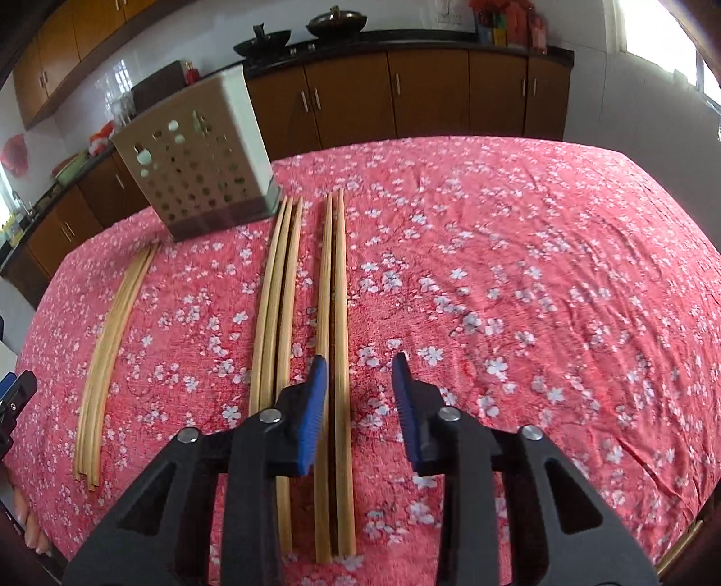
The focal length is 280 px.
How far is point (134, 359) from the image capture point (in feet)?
0.53

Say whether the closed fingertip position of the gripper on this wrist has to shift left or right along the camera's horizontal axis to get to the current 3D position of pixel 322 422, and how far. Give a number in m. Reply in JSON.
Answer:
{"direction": "left", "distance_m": 0.019}

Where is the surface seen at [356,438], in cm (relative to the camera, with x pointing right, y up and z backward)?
(-0.2, -6.8, -11.9)

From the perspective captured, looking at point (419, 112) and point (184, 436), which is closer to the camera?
point (184, 436)

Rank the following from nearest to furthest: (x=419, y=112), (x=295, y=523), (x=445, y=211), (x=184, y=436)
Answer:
(x=184, y=436) < (x=295, y=523) < (x=445, y=211) < (x=419, y=112)

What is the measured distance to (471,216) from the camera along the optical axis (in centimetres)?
21.0

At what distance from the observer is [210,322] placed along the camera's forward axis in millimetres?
174

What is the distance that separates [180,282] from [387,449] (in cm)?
20.9

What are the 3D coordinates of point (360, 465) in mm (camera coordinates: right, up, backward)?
(0, -79, -110)

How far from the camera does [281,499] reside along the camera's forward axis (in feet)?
0.32

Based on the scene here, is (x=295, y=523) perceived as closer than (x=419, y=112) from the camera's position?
Yes

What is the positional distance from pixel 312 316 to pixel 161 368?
11.7cm

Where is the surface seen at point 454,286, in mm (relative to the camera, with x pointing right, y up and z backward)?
(58, 5, -165)

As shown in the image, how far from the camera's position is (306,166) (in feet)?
1.00

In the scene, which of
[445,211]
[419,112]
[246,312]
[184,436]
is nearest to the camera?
[184,436]

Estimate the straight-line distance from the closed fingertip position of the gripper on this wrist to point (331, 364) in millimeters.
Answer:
23

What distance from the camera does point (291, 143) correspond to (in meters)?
1.18

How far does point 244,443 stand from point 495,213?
0.23 m

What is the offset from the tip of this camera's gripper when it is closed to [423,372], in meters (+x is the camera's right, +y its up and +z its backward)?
(0.031, -0.003, -0.006)

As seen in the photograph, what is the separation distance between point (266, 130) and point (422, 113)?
764mm

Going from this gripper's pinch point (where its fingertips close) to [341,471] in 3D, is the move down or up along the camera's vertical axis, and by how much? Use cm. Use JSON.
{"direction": "down", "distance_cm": 4.4}

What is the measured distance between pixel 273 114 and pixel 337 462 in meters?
1.35

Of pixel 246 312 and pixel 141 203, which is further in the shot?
pixel 141 203

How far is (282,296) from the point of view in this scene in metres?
0.18

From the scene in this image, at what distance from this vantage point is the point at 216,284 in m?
0.20

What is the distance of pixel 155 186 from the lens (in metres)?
0.20

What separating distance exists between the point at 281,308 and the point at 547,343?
0.16m
